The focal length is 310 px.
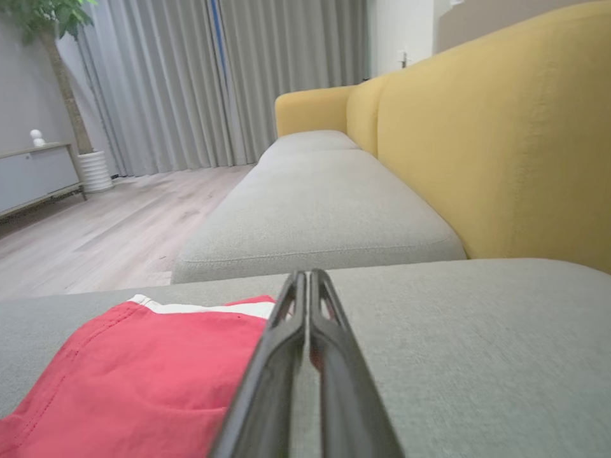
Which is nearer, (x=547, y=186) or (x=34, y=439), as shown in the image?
(x=34, y=439)

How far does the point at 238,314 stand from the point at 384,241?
1.242 feet

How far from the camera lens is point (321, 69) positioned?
10.722ft

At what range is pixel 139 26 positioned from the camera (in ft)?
10.372

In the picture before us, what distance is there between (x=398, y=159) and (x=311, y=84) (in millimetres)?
2548

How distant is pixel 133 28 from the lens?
3169mm

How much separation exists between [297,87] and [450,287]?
131.60 inches

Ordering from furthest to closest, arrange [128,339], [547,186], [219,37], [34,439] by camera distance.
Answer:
[219,37] > [547,186] > [128,339] > [34,439]

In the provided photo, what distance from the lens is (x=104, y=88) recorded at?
334.1 cm

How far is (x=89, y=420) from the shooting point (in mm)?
156

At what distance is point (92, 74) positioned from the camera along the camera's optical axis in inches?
129.63

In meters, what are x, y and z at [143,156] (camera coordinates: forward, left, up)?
(3.578, 1.817, 0.815)

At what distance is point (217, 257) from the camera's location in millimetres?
572

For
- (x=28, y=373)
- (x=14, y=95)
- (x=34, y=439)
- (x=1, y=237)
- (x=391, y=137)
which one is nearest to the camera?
(x=34, y=439)

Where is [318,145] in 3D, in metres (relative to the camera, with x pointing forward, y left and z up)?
(1.743, -0.071, 0.447)

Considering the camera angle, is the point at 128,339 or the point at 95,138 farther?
the point at 95,138

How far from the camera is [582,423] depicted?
18.8cm

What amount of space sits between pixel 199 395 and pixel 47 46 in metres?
3.560

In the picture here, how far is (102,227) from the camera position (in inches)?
75.99

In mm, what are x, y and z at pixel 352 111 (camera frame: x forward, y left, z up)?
(2149, -314, 774)

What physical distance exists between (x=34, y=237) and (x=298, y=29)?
2.836m

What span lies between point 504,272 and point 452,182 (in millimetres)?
322

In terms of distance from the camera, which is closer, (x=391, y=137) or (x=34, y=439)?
(x=34, y=439)
